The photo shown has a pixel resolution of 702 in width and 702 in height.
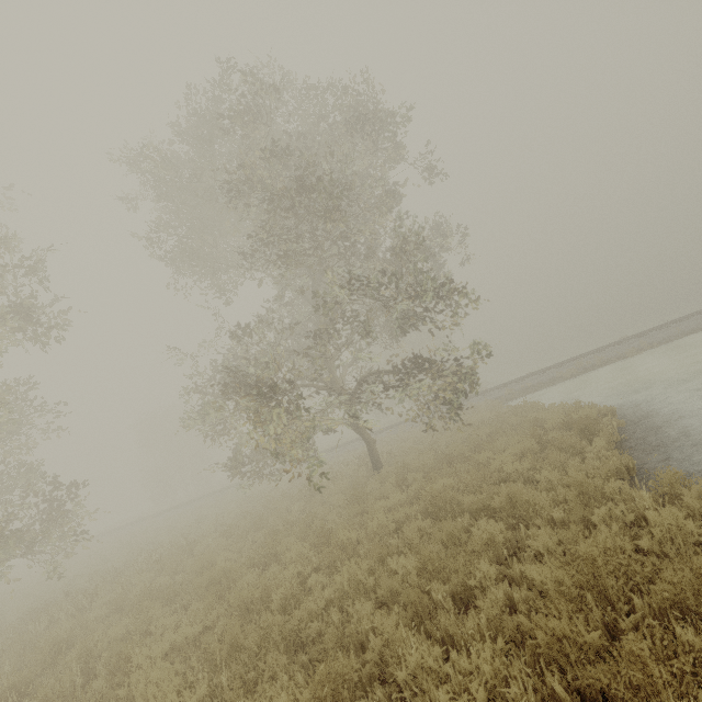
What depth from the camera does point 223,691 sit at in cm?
421

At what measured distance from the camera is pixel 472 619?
367 cm

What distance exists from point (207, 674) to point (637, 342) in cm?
2836

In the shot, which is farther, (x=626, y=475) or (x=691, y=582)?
(x=626, y=475)

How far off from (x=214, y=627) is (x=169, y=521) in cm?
2315

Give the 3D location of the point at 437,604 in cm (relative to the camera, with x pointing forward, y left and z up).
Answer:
(442, -108, -320)

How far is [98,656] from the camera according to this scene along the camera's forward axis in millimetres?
6613

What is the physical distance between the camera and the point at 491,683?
2.96 meters

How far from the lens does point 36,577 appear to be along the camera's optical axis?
21.7 meters

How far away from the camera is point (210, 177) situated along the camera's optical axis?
39.7ft

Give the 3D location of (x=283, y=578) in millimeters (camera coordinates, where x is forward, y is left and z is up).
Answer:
(6805, 1308, -4412)

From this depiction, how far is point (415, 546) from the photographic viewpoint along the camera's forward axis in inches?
235

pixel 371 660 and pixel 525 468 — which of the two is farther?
pixel 525 468

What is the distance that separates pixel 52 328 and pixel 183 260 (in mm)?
5732

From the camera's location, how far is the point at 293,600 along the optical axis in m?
5.61

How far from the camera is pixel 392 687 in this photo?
3.47 metres

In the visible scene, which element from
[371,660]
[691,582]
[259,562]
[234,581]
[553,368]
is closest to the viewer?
[691,582]

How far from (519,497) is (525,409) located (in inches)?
356

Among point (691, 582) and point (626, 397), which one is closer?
point (691, 582)

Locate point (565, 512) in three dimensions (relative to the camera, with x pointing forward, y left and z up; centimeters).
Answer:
(532, -325, -245)

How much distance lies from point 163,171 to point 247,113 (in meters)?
3.37

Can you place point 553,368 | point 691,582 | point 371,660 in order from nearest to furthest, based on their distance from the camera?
point 691,582
point 371,660
point 553,368
